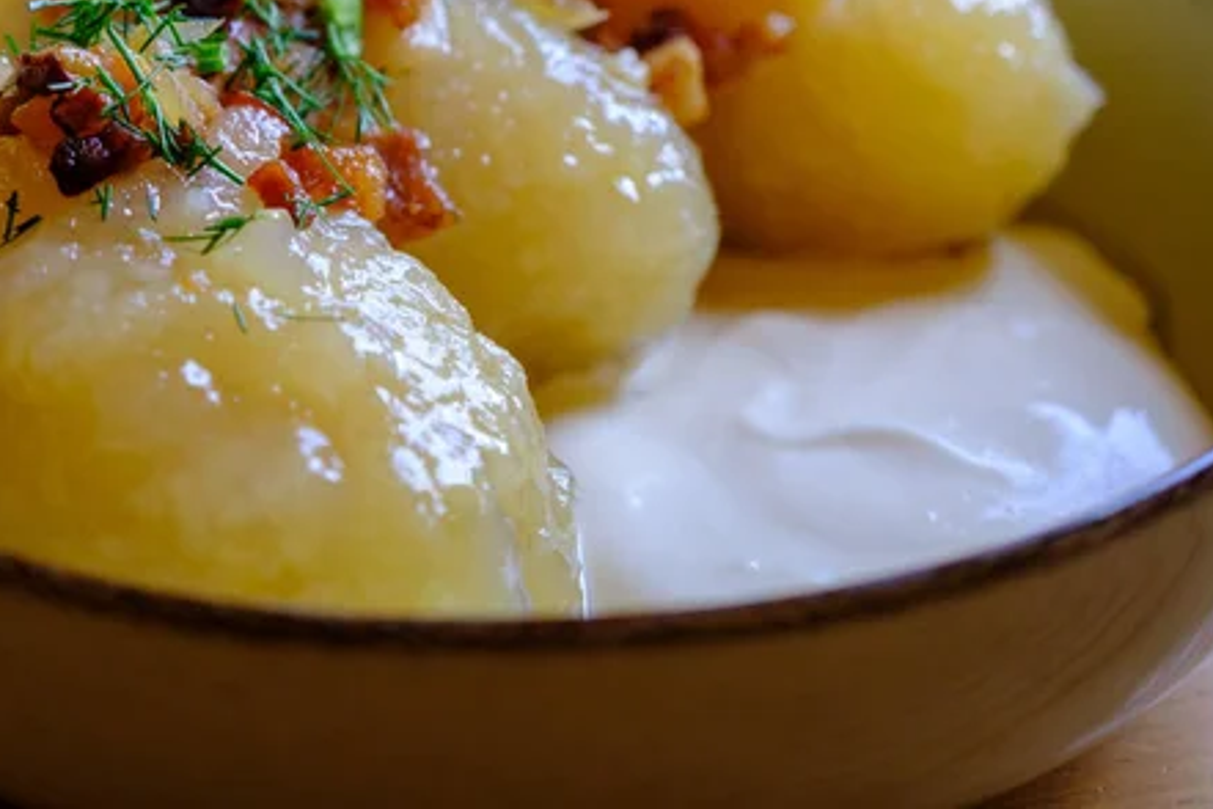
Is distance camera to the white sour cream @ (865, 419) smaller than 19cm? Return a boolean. false
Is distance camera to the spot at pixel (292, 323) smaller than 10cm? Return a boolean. false
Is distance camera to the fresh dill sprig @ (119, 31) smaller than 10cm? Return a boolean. false
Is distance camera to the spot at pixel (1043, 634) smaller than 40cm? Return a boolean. true
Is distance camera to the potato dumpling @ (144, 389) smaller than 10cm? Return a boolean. false
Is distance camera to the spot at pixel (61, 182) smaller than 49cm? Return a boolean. true
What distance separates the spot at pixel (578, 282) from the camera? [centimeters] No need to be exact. ~28cm
